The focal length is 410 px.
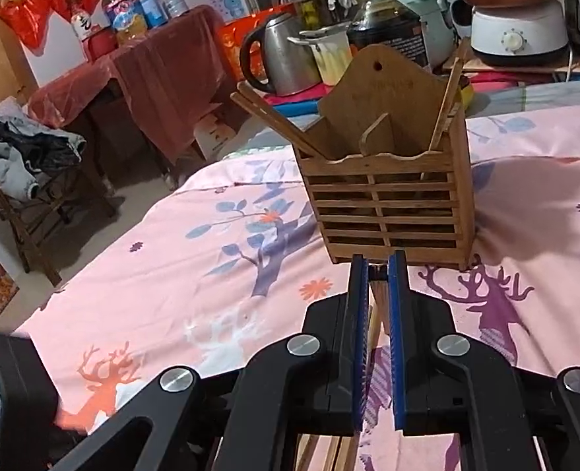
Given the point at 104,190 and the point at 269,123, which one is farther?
the point at 104,190

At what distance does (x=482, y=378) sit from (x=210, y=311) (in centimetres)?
37.1

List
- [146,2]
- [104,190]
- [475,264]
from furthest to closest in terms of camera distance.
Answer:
[104,190]
[146,2]
[475,264]

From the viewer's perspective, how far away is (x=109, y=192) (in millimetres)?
2336

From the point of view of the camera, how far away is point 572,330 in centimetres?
23.6

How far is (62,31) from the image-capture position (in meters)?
2.161

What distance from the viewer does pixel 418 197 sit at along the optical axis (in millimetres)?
327

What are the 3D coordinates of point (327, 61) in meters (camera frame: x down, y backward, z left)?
(-0.442, -0.966, -0.086)

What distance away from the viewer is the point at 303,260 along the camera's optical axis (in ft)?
1.435

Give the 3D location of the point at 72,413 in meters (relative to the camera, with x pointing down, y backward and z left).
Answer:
(0.185, -0.340, 0.225)

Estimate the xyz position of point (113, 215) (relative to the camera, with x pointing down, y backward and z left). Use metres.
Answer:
(-0.073, -2.137, 1.000)

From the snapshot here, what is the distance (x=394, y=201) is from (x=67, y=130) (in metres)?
2.082

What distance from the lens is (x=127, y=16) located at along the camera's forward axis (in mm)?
1606

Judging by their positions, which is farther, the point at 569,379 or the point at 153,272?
the point at 153,272

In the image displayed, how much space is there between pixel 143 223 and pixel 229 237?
0.749 ft

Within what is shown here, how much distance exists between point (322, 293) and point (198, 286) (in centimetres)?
15.3

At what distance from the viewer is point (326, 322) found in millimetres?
98

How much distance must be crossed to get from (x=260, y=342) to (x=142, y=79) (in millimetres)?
1655

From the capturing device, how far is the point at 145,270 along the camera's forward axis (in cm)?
52.6

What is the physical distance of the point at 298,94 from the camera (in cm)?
106.0

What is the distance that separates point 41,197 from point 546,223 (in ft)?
6.389

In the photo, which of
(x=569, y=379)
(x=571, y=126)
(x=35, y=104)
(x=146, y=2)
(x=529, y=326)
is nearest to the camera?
(x=569, y=379)

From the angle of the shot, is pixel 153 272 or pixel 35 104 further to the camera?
pixel 35 104
